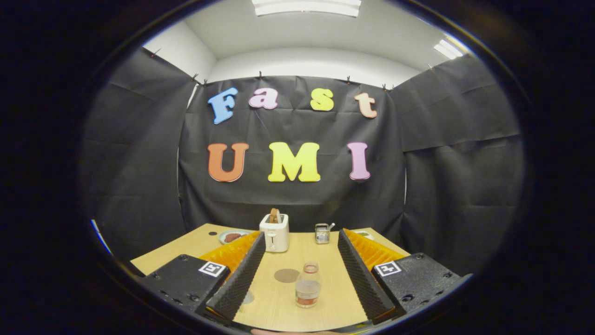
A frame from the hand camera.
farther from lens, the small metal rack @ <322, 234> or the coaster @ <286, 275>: The small metal rack.
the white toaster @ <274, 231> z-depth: 59.4 cm.
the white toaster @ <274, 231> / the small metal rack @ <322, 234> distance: 25.9 cm.
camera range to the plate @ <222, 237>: 66.5 cm.
